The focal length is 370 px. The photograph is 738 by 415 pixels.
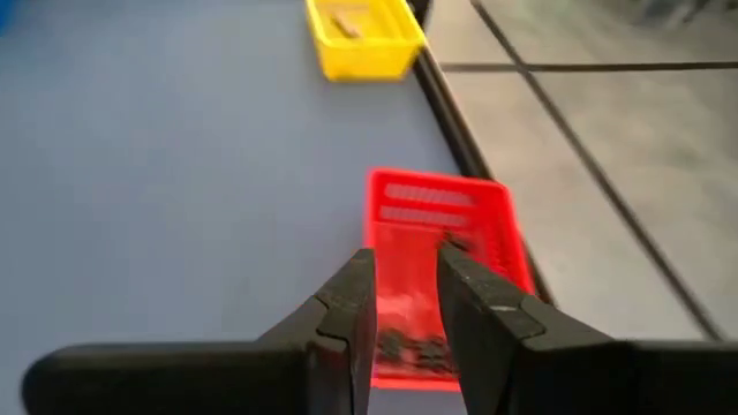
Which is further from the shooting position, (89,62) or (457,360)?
(89,62)

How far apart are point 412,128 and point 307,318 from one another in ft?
1.16

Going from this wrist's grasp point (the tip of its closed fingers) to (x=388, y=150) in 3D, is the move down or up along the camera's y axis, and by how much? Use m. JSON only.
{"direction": "up", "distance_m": 0.075}

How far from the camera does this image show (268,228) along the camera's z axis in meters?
0.30

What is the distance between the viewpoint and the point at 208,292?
10.49 inches

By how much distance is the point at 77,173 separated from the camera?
0.987ft

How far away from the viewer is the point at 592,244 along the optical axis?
137.0 centimetres

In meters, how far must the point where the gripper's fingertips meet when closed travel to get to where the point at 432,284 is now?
0.20

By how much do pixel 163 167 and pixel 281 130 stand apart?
0.11m

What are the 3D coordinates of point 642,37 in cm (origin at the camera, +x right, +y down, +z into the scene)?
(176.7, -109.5, 238.9)

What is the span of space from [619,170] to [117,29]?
184.3 centimetres

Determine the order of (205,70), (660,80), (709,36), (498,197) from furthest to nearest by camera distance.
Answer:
(709,36) > (660,80) > (205,70) > (498,197)

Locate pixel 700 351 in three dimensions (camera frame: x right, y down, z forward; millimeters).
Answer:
(31, 13, 35)

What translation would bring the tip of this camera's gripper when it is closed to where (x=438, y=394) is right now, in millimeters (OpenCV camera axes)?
(37, 110, 146)

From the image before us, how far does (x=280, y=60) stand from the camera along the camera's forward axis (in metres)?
0.42

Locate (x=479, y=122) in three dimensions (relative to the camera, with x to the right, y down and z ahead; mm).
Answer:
(483, -370, 1640)

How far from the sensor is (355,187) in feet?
1.12

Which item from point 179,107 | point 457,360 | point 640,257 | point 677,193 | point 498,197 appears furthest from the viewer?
point 677,193

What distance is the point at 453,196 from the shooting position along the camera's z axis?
0.998 feet

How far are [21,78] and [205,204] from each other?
228mm

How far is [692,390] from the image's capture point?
35 mm

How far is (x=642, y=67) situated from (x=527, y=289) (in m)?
2.61

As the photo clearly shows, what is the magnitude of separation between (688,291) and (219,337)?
5.485ft

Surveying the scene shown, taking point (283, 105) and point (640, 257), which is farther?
point (640, 257)

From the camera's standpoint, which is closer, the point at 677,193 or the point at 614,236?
the point at 614,236

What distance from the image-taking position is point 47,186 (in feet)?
0.95

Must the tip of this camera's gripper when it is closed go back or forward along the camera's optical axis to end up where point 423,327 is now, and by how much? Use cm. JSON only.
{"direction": "forward", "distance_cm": 16.9}
